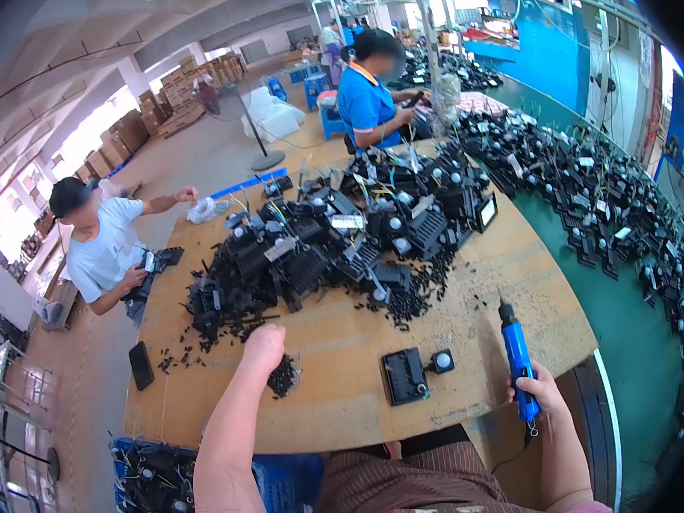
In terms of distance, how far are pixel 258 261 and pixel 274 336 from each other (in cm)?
21.5

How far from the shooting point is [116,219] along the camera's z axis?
0.852m

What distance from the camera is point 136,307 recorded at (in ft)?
3.075

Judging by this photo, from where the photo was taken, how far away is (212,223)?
92.7 centimetres

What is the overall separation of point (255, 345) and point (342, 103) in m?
1.071

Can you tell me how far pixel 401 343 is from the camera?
51.4 cm

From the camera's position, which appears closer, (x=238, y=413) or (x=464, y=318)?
(x=238, y=413)

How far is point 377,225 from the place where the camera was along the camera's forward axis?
2.138ft

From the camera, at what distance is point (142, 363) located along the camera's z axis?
56.2cm

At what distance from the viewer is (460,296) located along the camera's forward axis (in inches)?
21.52

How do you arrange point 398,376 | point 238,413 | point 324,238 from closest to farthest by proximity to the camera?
point 238,413
point 398,376
point 324,238

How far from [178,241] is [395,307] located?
0.856m

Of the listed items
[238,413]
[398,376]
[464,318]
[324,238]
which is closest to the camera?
[238,413]

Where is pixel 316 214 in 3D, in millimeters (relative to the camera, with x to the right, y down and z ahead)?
(-65, -108, 665)

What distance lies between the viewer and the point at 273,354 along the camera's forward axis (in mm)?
443

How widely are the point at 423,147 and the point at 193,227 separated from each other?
960 millimetres

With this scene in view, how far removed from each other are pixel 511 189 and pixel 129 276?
4.857 ft

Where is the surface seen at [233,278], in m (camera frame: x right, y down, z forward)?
(-0.280, 0.056, 0.639)

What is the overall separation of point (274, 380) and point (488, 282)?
0.528m

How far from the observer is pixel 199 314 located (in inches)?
23.39

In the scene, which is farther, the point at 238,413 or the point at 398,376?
the point at 398,376

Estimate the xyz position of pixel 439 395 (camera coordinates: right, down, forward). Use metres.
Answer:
(0.189, 0.259, 0.425)
